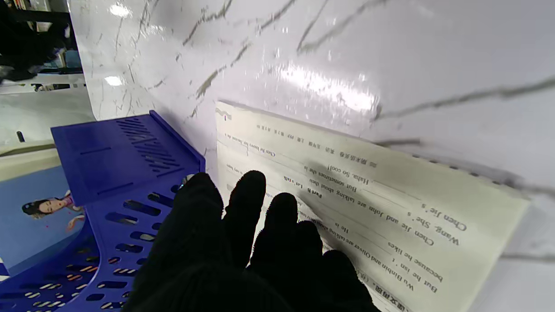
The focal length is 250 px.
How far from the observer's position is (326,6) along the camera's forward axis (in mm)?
131

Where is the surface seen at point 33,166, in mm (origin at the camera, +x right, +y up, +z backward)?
(-259, -11, -245)

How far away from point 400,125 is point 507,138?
3.8 centimetres

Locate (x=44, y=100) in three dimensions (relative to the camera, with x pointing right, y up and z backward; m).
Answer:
(-2.203, 0.530, -2.206)

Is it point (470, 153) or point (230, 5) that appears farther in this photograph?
point (230, 5)

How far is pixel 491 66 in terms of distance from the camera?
0.299 ft

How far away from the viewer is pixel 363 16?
0.119 metres

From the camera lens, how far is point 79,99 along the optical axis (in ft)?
7.566

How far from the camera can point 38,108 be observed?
2072 mm

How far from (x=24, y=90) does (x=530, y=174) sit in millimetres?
3471

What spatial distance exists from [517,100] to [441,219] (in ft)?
0.180

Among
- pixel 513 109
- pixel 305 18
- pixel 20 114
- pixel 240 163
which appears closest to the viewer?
pixel 513 109

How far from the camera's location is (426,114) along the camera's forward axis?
0.110 meters

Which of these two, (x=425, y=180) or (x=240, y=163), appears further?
(x=240, y=163)

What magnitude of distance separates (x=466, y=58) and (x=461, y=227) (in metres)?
0.069

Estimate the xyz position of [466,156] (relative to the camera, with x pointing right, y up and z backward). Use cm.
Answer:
(7.6, 0.0, -10.3)

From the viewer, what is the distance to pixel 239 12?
0.178 meters

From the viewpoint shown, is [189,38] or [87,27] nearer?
[189,38]

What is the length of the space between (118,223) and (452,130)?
0.284m

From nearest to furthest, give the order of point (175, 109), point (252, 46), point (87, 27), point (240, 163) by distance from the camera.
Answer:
point (252, 46) → point (240, 163) → point (175, 109) → point (87, 27)

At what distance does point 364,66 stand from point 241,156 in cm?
13.1

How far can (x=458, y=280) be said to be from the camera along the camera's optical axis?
11.4cm

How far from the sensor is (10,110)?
197.2cm
